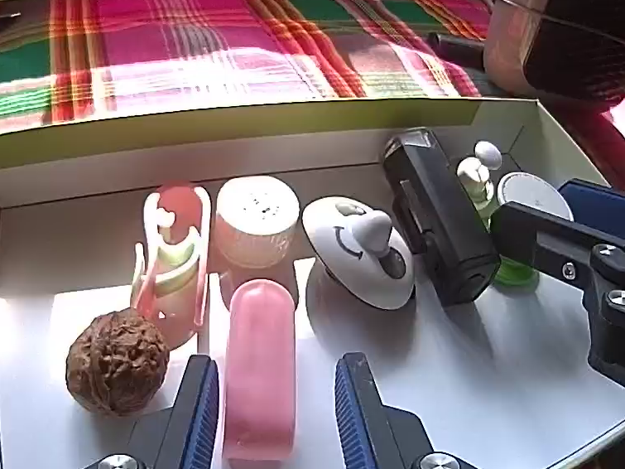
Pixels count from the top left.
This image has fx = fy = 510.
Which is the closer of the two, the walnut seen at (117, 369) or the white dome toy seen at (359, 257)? walnut
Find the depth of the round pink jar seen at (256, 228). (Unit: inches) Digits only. 6
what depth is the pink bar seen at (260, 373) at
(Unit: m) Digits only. 0.13
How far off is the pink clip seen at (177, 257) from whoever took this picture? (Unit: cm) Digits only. 15
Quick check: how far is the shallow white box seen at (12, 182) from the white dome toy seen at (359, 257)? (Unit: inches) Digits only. 5
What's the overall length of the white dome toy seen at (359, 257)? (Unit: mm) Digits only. 44
